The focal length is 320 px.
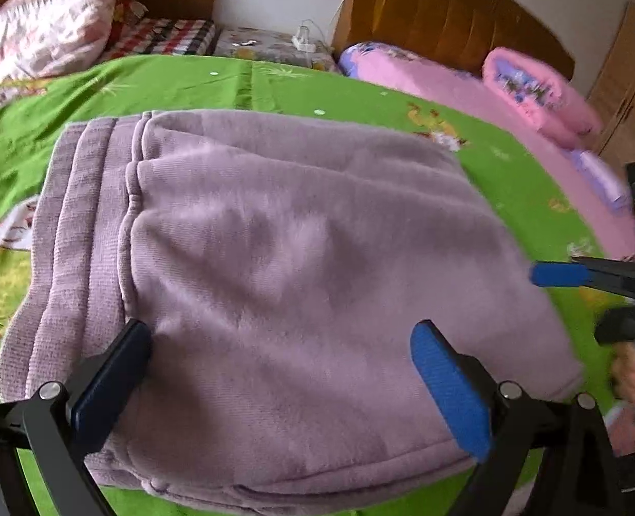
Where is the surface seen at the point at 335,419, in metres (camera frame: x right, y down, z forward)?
(0.008, 0.059, 0.106)

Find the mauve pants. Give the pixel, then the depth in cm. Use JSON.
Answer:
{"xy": [283, 269], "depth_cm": 13.9}

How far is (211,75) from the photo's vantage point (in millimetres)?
347

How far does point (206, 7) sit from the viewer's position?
1.045 m

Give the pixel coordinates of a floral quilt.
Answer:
(42, 27)

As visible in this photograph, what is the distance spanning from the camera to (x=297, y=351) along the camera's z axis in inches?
4.82

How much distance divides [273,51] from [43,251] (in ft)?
4.037

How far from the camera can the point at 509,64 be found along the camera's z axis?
1.183 metres

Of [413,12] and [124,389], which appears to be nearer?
[124,389]

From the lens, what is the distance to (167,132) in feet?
0.508

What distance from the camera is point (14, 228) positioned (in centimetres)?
14.6

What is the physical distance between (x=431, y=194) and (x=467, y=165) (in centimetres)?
22.9

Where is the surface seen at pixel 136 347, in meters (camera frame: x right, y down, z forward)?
(-0.058, 0.030, 0.089)

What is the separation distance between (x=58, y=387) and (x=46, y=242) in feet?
0.263

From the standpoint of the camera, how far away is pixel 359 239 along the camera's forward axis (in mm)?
160

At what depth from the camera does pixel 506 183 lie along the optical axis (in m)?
0.399

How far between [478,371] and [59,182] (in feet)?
0.643

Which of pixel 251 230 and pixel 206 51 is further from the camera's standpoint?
pixel 206 51

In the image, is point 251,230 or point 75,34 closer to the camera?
point 251,230
